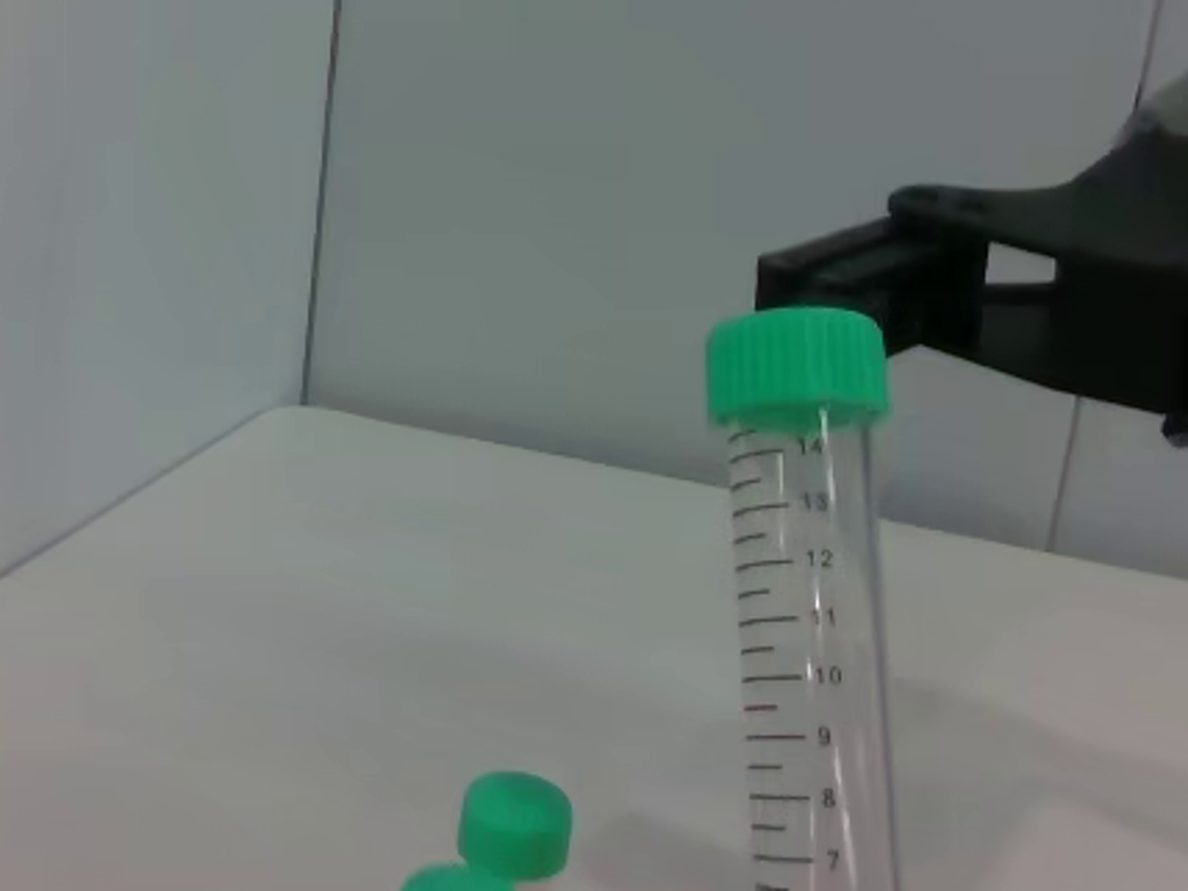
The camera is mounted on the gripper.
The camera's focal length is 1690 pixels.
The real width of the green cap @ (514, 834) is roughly 2.0 centimetres.
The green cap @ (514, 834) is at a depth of 30.5 centimetres.
